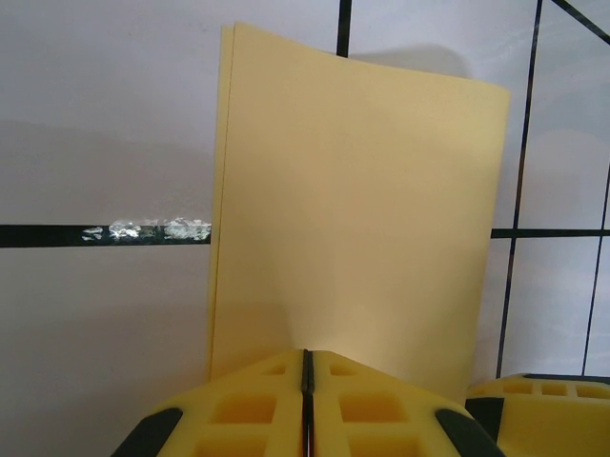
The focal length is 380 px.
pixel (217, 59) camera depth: 8.1 centimeters
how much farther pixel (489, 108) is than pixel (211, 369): 4.6 centimeters
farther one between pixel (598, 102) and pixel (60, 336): Pixel (598, 102)
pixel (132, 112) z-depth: 7.3 centimeters
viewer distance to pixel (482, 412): 14.2 centimeters
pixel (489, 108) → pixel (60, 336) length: 14.4 centimeters
